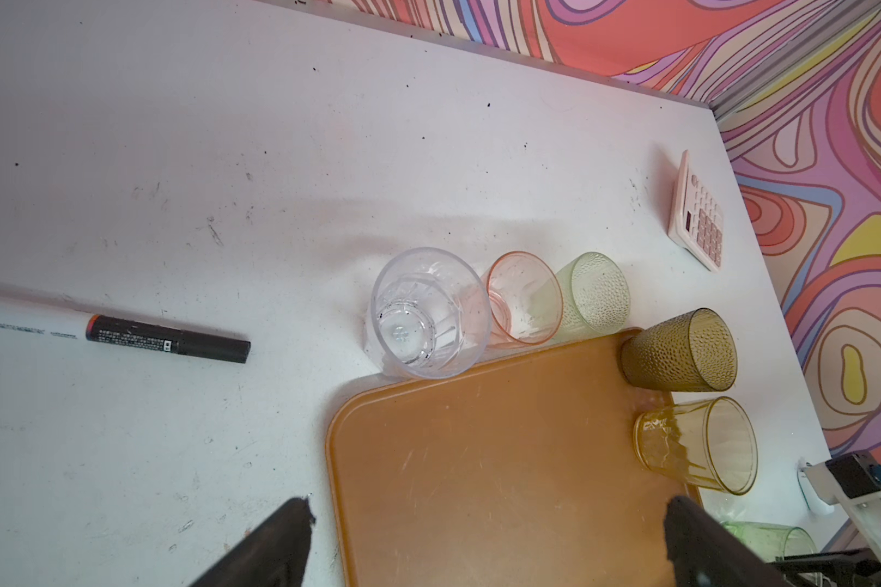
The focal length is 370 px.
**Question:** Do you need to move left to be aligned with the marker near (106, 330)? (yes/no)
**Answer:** yes

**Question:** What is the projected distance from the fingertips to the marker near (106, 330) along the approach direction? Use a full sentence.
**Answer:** The axial distance from the jaws to the marker near (106, 330) is 13.3cm.

